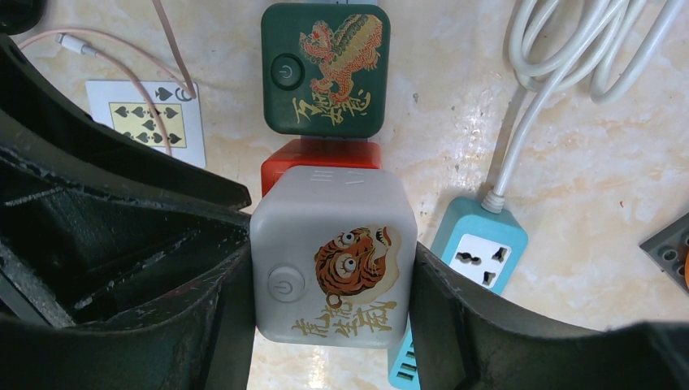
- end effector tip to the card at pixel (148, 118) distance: 20.0 cm
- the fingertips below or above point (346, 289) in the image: above
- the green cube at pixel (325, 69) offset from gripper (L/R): 0.4 cm left
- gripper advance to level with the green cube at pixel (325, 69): 6.1 cm
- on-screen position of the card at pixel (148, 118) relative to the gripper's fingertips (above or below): above
